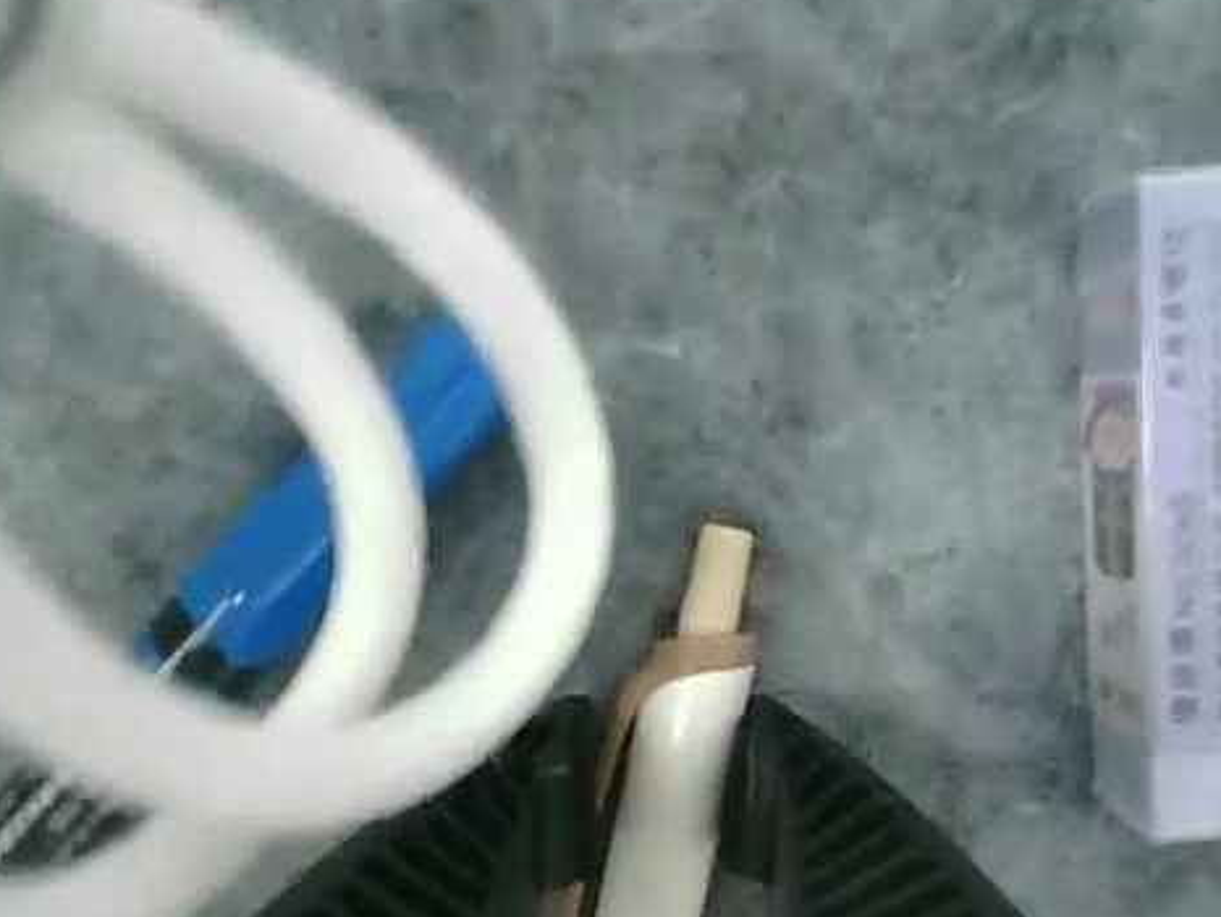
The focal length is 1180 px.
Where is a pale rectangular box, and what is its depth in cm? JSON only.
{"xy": [1193, 258], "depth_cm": 12.0}
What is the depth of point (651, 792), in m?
0.12
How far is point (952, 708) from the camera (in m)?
0.14
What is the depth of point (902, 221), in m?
0.14
